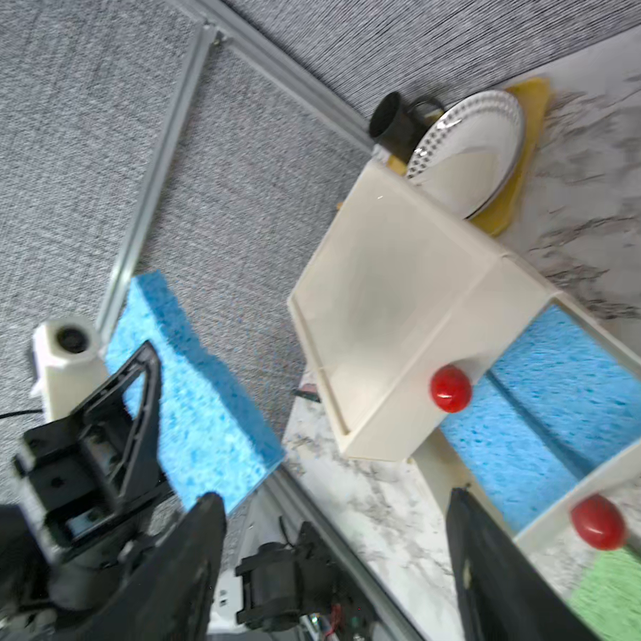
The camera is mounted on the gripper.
**Question:** Please report the distance between the fingertips and the top red knob at <450, 383>. I need it in centimetres.
**Answer:** Approximately 17.7 centimetres

**Question:** What is the depth gap between the gripper fingertips and the green sticky note at <624, 602>, along the approach direction only? I need it in centimetres.
**Answer:** Approximately 9.6 centimetres

**Question:** Lining up with the green sticky note at <624, 602> — what's the left/right and up/down move for the gripper? I need it in centimetres.
**Answer:** 22.5 centimetres to the right, 22.8 centimetres down

